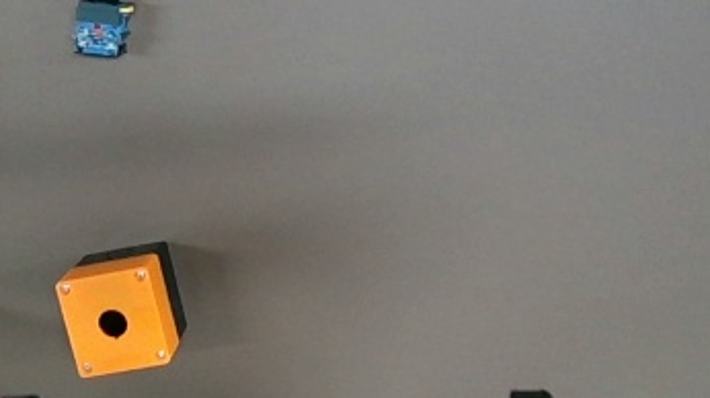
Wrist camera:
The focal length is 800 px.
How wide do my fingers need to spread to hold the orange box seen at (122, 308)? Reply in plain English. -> The breadth of the orange box seen at (122, 308) is about 8.6 centimeters.
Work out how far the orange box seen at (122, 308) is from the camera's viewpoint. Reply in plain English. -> The distance from the camera to the orange box seen at (122, 308) is 58.8 centimeters.
